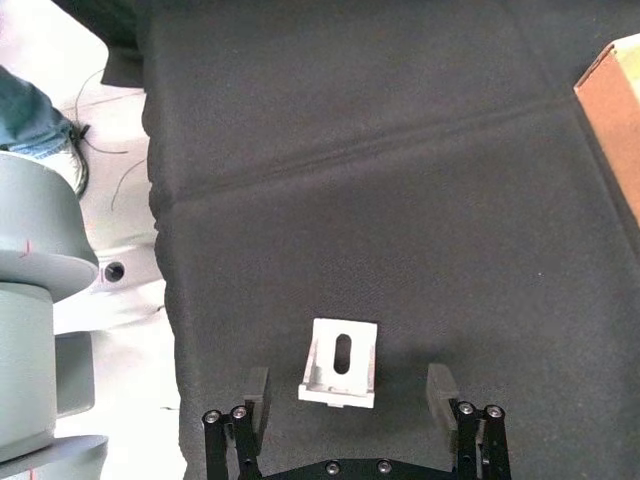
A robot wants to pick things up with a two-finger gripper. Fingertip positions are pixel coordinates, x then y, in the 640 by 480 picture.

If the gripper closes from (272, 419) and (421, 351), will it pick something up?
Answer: Yes

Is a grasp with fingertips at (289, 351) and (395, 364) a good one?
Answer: Yes

